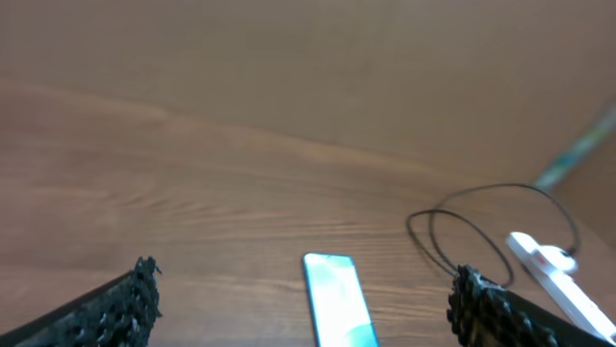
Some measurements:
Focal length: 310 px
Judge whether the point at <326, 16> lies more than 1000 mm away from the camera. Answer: No.
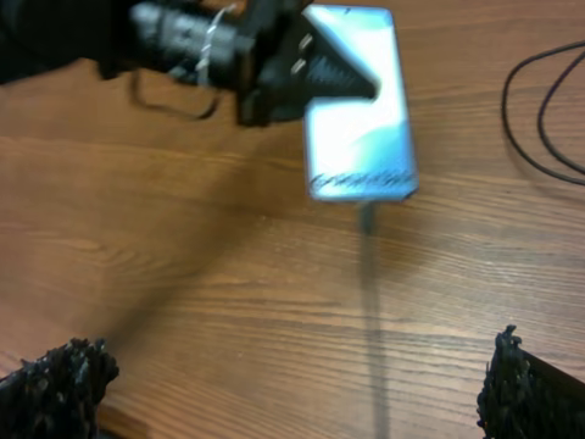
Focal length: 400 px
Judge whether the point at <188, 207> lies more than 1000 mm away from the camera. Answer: No.
